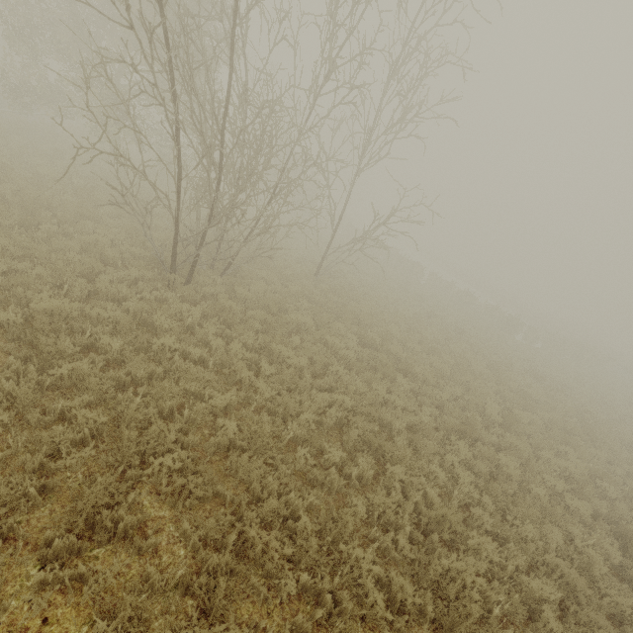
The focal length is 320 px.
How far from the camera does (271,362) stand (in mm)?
8594

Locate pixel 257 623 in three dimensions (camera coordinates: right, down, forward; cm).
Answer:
(-70, 365, 377)

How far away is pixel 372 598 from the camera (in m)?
4.16

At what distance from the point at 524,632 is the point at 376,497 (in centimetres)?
303

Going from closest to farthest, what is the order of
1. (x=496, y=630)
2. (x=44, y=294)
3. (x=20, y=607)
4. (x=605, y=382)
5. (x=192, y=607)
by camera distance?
(x=20, y=607), (x=192, y=607), (x=496, y=630), (x=44, y=294), (x=605, y=382)

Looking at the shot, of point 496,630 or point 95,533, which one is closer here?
point 95,533

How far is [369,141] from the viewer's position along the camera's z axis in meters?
13.2

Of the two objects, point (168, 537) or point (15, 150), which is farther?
point (15, 150)

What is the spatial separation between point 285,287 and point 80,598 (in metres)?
11.3

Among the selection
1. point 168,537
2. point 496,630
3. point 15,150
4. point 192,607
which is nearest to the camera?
point 192,607

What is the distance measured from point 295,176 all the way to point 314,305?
76.7ft

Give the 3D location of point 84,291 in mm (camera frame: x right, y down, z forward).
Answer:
(-5324, -579, 7266)

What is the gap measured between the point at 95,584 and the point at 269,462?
2.66 meters

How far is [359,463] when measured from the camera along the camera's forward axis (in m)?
6.33

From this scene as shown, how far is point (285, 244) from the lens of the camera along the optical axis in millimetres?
19250

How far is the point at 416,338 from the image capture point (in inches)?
575

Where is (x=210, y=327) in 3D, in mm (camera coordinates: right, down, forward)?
(-2703, 289, 8047)

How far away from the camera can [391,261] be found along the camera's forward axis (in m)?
31.9

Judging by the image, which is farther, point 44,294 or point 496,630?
point 44,294

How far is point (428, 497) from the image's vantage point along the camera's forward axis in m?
6.48

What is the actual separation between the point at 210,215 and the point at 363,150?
8149 mm

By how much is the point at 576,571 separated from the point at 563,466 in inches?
178

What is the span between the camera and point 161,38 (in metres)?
15.1
